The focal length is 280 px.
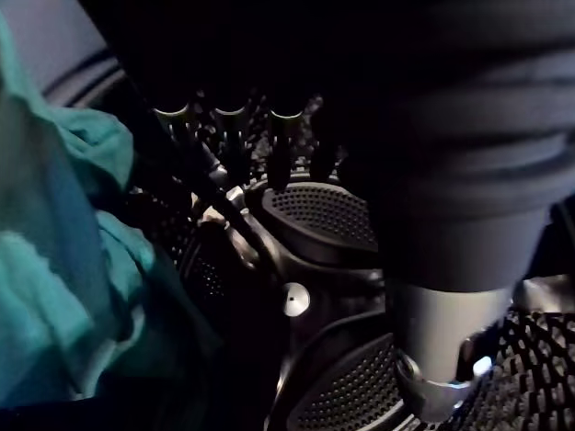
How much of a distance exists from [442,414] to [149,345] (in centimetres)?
17.2

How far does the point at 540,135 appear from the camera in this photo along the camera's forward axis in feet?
0.16

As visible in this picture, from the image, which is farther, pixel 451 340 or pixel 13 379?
pixel 13 379

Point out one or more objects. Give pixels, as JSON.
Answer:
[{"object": "dark perforated drum", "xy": [327, 215]}]

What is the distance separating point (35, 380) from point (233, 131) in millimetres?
125

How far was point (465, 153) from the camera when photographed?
0.05 meters

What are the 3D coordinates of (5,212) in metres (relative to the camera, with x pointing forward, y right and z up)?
(0.098, -0.096, 0.001)

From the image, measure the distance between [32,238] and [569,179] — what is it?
16.1 centimetres

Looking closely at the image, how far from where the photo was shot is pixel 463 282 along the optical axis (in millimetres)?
59

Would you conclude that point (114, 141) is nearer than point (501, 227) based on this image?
No

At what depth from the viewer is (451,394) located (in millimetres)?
84

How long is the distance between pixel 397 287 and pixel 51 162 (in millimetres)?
138

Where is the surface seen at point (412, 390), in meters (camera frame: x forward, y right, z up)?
(0.087, 0.041, -0.057)

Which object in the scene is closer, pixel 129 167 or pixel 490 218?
pixel 490 218

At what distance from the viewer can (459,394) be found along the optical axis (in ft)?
0.28

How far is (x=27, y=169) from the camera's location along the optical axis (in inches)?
3.82

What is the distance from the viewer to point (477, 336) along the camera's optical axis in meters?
0.07

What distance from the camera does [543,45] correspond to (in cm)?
4.5
